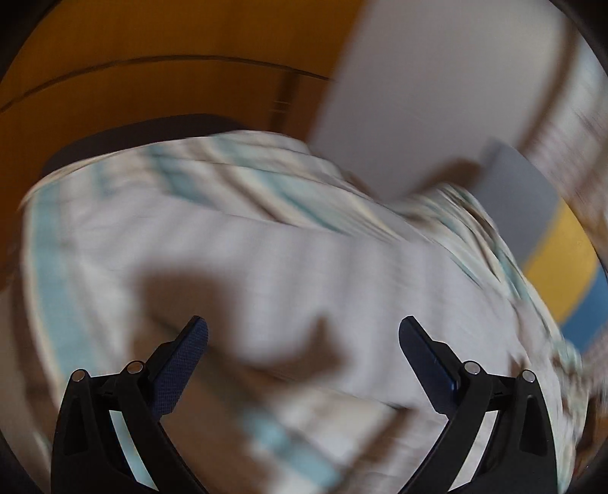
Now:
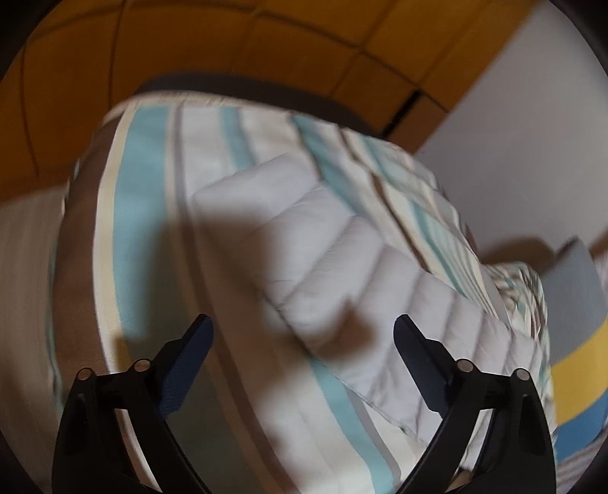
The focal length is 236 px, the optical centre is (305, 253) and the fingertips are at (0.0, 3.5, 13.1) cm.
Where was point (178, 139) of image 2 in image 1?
[61, 202]
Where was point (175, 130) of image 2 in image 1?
[59, 196]
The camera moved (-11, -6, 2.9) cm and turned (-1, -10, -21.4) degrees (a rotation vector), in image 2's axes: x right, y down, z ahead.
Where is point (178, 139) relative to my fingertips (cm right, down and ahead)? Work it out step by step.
Match in image 1: (61, 202)
Lens distortion: too large to triangulate
Estimated depth ≈ 19.4 cm
Right of the camera ≈ -12.9 cm
Down from the camera ≈ -11.7 cm
From the fingertips = (right, down, depth) - fingertips = (-12.9, -11.7, 19.4) - (0.0, 3.5, 13.1) = (-12.9, -15.2, 6.3) cm
Is that point where the fingertips would close? no
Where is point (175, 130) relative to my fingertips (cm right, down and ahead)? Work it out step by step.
Match in image 1: (59, 196)
Lens distortion: too large to triangulate
Estimated depth ≈ 19.9 cm
Right of the camera ≈ -13.9 cm
Down from the camera ≈ -13.3 cm
From the fingertips = (right, down, depth) - fingertips = (-13.9, -13.3, 19.9) - (0.0, 3.5, 13.1) = (-13.9, -16.8, 6.8) cm
Is that point where the fingertips would close? no
